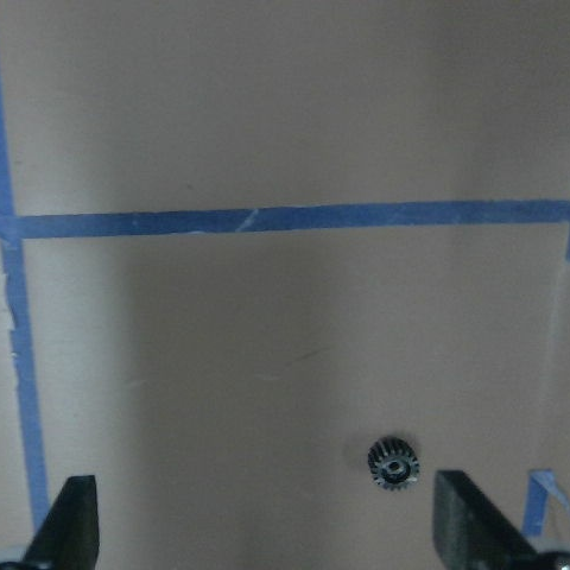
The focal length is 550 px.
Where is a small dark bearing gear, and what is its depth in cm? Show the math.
Position in the image: (394, 463)
Edge pixels: (381, 440), (404, 487)
Size in pixels = sqrt((404 - 381)**2 + (487 - 440)**2) = 52 px
True size ~ 2.5 cm
Depth = focal length * true size / size in pixels = 550 * 2.5 / 52 = 26.4 cm
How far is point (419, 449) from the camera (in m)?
0.26
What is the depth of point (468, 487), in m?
0.13
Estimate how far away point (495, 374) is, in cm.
24.9
